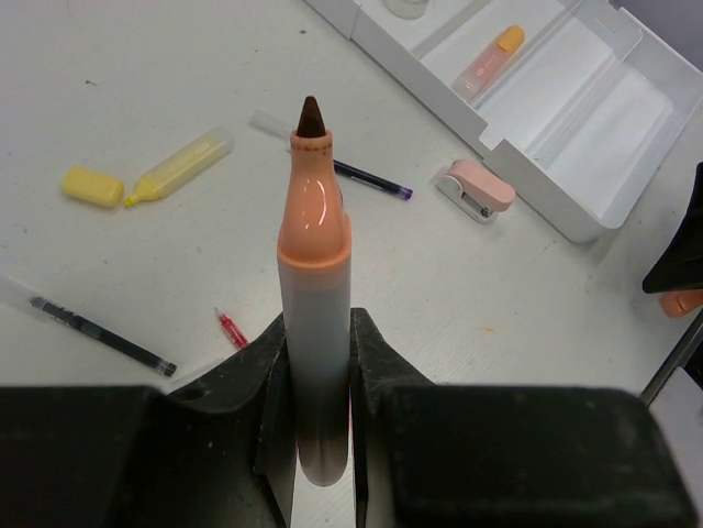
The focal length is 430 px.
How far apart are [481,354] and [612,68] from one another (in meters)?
0.399

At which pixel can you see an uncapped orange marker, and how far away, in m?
(313, 253), 0.082 m

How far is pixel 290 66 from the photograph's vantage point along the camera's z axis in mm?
419

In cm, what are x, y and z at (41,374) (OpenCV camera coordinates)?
(-21.2, 7.5, 29.9)

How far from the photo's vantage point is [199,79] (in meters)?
0.394

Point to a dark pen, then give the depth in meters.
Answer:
(363, 174), 0.393 meters

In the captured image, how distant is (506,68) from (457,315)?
0.284 meters

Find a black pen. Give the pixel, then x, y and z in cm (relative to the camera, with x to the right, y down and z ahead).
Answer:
[93,330], at (-18.0, 4.5, 30.8)

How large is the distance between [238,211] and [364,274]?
0.119 metres

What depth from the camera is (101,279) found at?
0.326m

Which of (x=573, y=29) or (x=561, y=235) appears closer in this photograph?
(x=561, y=235)

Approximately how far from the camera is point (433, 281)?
38.5 cm

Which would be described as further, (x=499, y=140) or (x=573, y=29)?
(x=573, y=29)

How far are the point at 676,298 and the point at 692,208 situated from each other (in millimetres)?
115

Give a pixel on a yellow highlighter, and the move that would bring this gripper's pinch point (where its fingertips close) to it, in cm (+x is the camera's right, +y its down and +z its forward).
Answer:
[176, 165], offset (-13.2, -10.1, 20.5)

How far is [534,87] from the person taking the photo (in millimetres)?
479

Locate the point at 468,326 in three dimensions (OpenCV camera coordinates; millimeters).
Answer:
(110, 51, 380)

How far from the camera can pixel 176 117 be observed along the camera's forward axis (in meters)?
0.378

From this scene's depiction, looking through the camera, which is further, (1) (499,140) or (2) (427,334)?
(1) (499,140)

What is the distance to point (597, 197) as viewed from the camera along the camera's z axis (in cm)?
45.2

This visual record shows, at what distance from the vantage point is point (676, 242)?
368 millimetres
